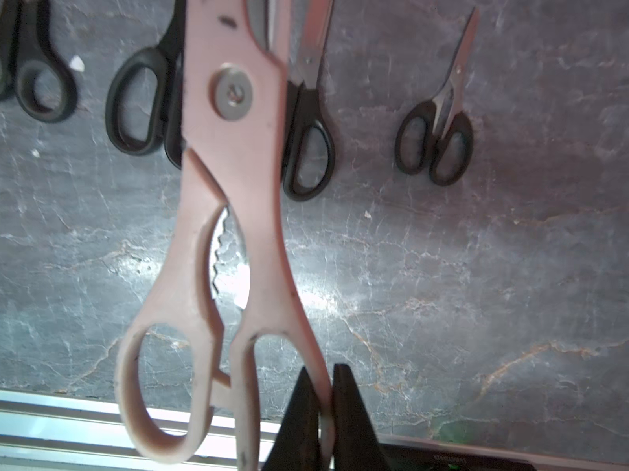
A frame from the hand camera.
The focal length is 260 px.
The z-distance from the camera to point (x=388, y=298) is 22.3 centimetres.
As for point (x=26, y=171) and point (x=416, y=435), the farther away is point (x=416, y=435).
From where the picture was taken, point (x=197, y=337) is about 9.1 centimetres away.
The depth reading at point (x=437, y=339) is 23.3 centimetres.
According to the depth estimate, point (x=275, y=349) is 22.5 centimetres from the camera.
